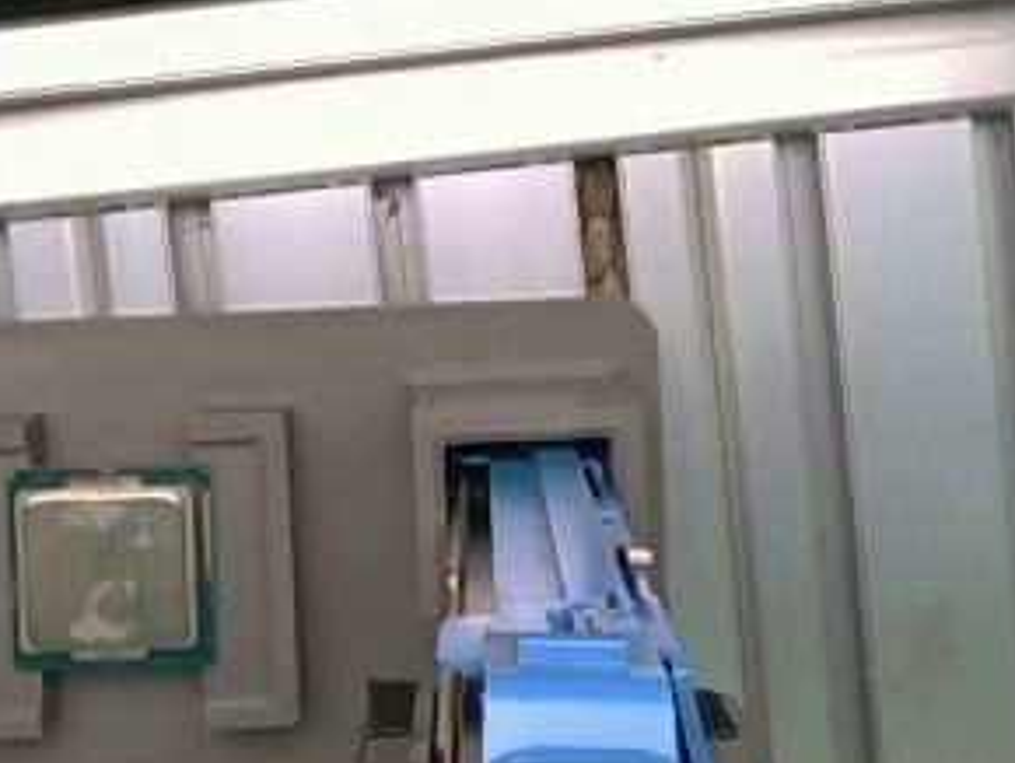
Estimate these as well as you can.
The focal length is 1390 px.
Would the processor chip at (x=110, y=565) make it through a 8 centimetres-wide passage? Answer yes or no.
yes
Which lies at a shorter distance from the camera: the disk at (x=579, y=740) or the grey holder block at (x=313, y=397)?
disk
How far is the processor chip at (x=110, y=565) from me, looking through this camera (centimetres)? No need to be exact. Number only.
25
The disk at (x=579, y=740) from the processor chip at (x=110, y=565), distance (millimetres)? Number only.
151
